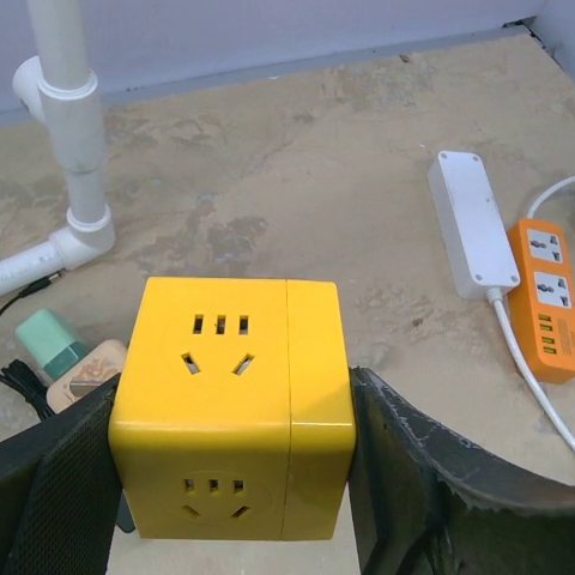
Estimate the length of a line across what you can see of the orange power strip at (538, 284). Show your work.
Real size ≈ 16.3 cm
Edges: (526, 218), (558, 382)
Size in pixels = sqrt((558 - 526)^2 + (382 - 218)^2) = 167 px
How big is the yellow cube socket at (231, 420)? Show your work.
Real size ≈ 7.5 cm
Edges: (230, 539), (234, 279)
Size in pixels = sqrt((234 - 230)^2 + (539 - 279)^2) = 260 px
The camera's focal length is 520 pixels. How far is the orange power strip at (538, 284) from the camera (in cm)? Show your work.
Depth = focal length * real size / size in pixels = 520 * 16.3 / 167 = 50.8 cm
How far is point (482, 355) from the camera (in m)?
0.46
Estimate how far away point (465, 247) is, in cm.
47.5
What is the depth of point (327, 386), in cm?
12.8
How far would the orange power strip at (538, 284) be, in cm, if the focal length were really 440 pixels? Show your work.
Depth = focal length * real size / size in pixels = 440 * 16.3 / 167 = 42.9 cm
